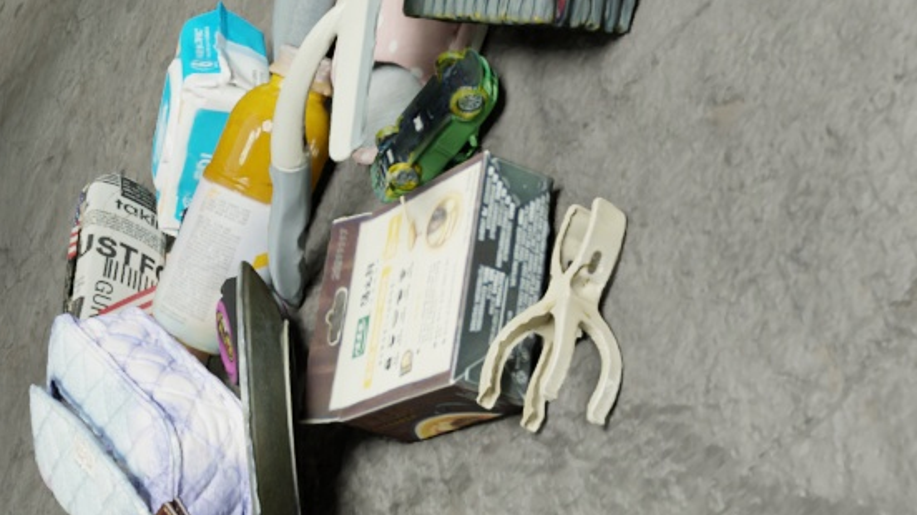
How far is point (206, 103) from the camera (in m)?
0.968
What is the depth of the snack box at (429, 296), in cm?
72.4
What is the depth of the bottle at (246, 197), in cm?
92.0
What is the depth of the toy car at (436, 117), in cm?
78.6
